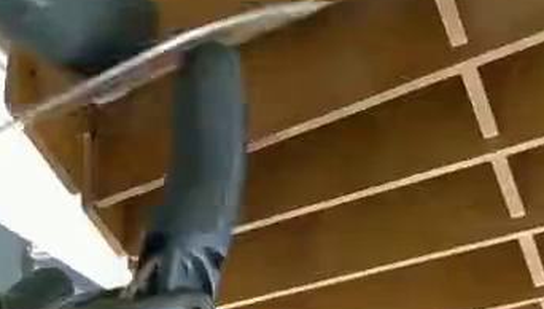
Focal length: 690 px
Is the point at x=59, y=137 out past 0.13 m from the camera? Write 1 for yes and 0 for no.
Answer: 1
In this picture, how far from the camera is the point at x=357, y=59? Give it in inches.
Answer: 6.8
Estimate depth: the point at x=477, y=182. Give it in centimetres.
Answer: 19.7
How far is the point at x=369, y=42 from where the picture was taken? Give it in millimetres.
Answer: 173
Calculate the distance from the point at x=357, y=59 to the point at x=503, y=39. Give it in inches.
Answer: 1.2
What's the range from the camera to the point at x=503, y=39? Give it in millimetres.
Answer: 158
